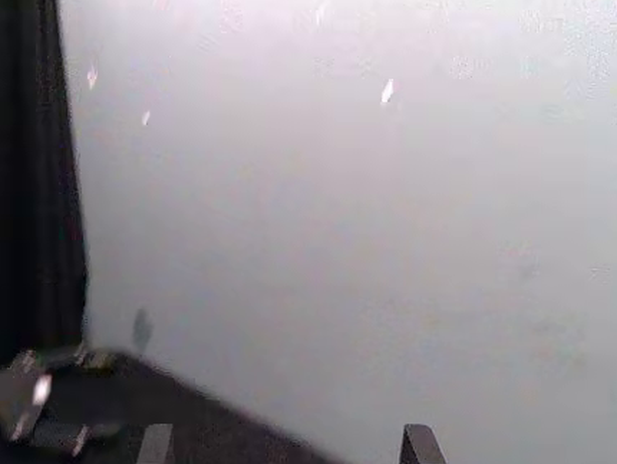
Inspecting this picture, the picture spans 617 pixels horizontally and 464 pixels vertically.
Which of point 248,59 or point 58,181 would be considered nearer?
point 248,59

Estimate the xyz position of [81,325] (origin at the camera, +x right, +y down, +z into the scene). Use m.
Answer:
(-0.423, 0.173, 1.012)

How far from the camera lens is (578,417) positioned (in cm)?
40.1

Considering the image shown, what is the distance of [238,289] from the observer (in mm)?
672

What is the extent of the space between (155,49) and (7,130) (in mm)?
359

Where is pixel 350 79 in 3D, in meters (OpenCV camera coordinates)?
(0.037, -0.138, 0.525)

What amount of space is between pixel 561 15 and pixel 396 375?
0.310m

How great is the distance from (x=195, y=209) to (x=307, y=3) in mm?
292

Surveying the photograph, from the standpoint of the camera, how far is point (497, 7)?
42.4cm

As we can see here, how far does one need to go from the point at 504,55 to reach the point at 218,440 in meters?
0.461

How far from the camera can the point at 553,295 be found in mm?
409

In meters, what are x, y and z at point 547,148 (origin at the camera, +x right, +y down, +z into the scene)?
(0.164, -0.057, 0.405)

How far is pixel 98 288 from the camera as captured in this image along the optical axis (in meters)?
0.965

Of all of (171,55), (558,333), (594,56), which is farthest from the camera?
(171,55)

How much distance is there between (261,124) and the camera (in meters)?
0.617

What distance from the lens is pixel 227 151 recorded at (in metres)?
0.666

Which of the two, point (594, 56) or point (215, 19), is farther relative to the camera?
point (215, 19)

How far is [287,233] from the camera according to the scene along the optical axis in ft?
1.977

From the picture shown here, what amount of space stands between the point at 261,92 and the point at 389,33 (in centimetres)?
17.1

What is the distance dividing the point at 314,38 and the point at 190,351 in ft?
1.447

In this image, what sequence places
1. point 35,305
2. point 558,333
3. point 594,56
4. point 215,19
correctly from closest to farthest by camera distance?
point 594,56 < point 558,333 < point 215,19 < point 35,305

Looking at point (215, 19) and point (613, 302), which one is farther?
point (215, 19)

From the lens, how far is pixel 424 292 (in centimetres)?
48.6
